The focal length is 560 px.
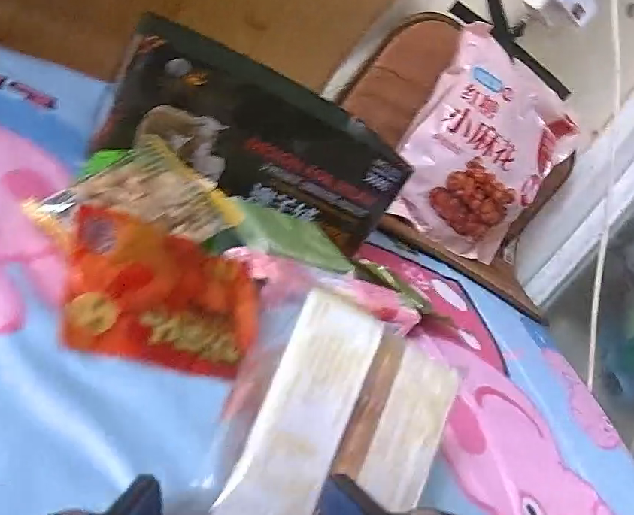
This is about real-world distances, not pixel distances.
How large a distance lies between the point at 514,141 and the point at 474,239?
0.120m

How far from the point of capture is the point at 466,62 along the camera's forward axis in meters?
0.516

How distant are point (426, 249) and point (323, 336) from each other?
38.0cm

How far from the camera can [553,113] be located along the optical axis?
0.586 m

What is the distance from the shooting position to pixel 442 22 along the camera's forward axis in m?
0.551

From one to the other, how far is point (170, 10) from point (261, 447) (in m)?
0.442

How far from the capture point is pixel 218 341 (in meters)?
0.218

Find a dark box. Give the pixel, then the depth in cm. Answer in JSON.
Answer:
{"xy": [260, 150], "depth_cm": 32.8}

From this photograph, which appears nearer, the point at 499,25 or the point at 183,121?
the point at 183,121

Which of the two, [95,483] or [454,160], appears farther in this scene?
[454,160]

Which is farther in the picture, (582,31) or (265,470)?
(582,31)

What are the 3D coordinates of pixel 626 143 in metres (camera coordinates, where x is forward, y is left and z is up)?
(0.698, -0.437, 0.178)

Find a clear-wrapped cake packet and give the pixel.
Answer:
(328, 413)

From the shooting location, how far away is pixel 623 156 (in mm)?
706

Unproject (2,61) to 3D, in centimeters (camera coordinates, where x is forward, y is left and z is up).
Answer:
(35.7, 22.7, 15.9)

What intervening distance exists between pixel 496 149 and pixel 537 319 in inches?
8.56

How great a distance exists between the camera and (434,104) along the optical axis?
543 millimetres

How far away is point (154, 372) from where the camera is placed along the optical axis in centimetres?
19.3

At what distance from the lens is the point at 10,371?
15.4 centimetres
